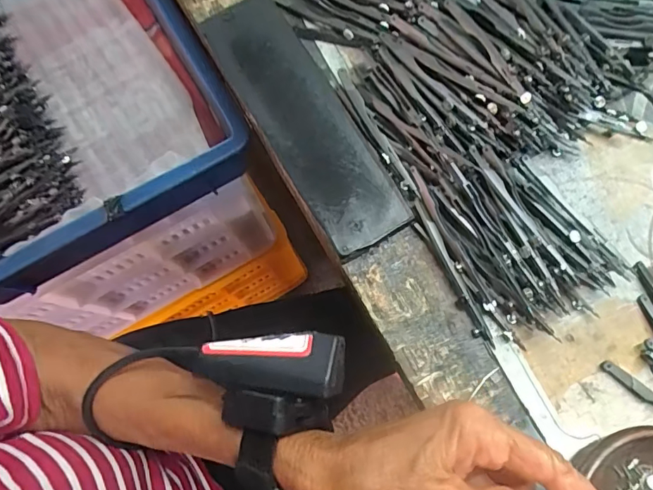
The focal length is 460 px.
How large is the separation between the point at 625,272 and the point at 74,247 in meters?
0.41

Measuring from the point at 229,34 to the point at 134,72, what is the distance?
0.566 feet

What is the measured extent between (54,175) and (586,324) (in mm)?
434

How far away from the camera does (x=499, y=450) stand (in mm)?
194

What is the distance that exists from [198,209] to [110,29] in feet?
0.68

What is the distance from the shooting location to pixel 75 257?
41.1cm

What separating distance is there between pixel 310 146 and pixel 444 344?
0.16m

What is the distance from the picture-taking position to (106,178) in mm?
452

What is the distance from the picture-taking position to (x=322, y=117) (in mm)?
333

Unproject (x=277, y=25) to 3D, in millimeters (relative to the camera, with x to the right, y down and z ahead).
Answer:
(-36, -167, 359)

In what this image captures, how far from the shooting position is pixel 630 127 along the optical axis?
0.32 meters

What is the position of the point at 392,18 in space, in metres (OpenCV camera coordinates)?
(0.048, -0.163, 0.334)

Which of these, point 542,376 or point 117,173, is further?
point 117,173

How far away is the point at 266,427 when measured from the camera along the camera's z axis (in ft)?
0.68

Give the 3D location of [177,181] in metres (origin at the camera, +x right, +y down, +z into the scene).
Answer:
(-0.118, -0.050, 0.377)

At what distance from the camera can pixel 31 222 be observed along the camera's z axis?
1.312ft

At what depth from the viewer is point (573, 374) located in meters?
0.28

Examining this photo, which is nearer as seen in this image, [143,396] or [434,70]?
[143,396]

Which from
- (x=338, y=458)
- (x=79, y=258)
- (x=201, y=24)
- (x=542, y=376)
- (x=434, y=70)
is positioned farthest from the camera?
(x=79, y=258)

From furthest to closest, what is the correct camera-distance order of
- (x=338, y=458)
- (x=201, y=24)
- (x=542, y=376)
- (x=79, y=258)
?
(x=79, y=258) > (x=201, y=24) > (x=542, y=376) > (x=338, y=458)

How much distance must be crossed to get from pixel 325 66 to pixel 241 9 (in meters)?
0.08

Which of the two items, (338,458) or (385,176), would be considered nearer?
(338,458)

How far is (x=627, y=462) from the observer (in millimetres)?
256
